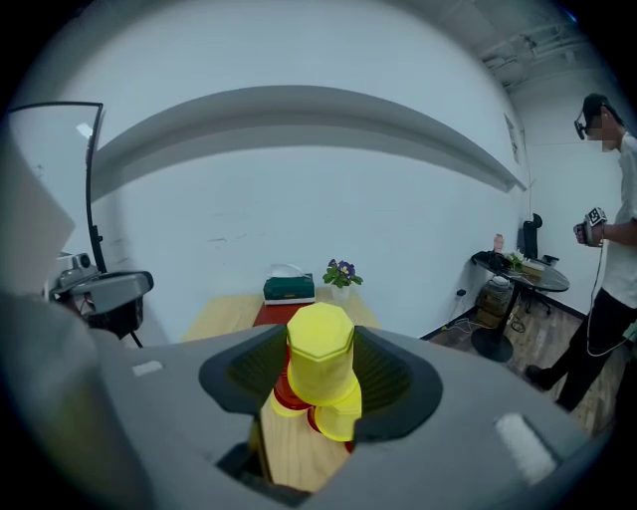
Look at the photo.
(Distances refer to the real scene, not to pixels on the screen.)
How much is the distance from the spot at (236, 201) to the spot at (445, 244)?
1161 mm.
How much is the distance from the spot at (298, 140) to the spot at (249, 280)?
602 mm.
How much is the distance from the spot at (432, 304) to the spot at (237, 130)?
1479 mm.
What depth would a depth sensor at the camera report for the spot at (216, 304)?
509 mm.
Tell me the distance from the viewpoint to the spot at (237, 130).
445 mm.
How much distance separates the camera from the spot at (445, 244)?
802 mm.
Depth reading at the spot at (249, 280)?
594 mm.
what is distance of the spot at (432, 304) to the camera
905 mm.
